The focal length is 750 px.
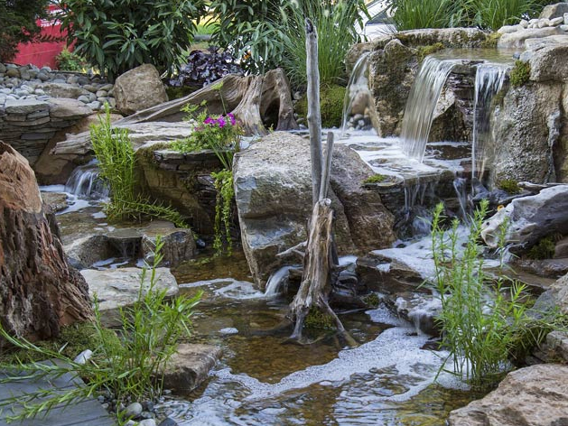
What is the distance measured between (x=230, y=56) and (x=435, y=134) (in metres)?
4.40

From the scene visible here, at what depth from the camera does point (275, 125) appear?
9099 millimetres

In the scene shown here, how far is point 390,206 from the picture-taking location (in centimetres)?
651

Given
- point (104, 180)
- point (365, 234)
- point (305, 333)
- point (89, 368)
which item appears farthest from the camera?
point (104, 180)

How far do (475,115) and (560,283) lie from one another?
268 centimetres

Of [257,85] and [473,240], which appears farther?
[257,85]

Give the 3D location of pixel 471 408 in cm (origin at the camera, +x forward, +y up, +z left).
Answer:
(372, -99, -95)

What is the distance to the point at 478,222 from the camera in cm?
415

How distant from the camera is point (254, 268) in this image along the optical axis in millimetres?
6105

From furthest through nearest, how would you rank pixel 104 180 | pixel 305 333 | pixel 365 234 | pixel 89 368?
pixel 104 180
pixel 365 234
pixel 305 333
pixel 89 368

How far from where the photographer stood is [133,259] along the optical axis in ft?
22.5

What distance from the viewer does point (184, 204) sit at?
24.8 ft

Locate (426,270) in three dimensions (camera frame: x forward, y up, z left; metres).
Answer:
(5.73, -0.44, -1.10)

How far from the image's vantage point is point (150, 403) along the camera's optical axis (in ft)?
12.8

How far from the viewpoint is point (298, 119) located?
8.94 meters

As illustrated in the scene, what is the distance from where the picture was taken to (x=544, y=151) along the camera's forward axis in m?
6.52

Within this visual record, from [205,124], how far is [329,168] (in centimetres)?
243

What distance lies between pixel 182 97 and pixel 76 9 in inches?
79.7

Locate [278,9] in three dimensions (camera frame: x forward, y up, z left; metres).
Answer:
(10.54, 2.84, 0.07)

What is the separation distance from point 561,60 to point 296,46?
154 inches

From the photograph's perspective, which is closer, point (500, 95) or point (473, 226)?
point (473, 226)

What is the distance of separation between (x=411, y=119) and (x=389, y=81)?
578mm
